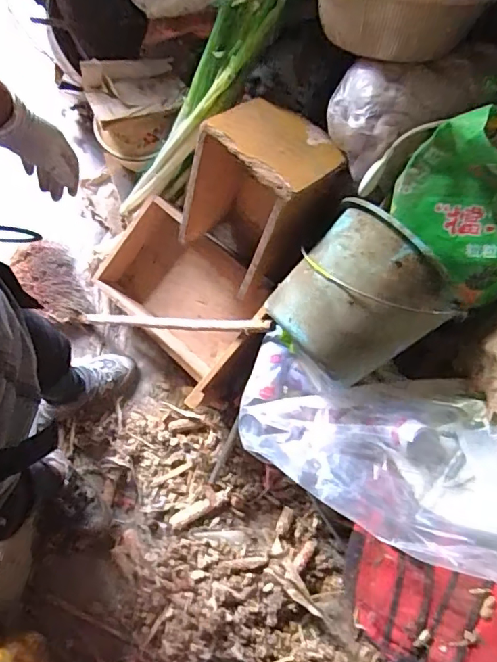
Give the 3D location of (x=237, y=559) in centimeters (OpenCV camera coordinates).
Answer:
(-3.2, 54.0, 120.3)

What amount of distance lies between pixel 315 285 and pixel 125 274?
0.661 m

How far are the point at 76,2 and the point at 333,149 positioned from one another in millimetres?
1376

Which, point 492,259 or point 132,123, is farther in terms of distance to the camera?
point 132,123

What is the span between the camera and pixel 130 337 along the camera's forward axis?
1.393m

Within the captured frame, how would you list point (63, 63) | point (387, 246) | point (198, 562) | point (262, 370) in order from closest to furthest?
point (387, 246), point (262, 370), point (198, 562), point (63, 63)

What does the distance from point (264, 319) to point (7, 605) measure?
0.860 metres

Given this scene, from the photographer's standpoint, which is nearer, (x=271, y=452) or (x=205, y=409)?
(x=271, y=452)

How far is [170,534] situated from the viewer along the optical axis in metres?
1.221

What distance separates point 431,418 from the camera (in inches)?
36.66

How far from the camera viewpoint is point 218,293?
4.320 ft

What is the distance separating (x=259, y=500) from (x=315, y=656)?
34.5 cm

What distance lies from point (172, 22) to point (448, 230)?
2.723 ft

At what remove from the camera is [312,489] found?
84.3 cm

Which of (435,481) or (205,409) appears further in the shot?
(205,409)

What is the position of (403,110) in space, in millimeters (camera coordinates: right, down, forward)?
(247, -360, 859)

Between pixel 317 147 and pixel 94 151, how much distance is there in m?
0.836

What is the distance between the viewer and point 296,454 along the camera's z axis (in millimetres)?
894

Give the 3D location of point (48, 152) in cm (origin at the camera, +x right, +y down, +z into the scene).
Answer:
(-22.9, -20.2, 55.4)

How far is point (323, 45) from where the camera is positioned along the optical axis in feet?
3.022

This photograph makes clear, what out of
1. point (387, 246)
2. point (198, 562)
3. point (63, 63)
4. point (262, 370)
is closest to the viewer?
point (387, 246)

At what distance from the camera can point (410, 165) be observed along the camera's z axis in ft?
2.838

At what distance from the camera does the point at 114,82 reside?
1.271 meters
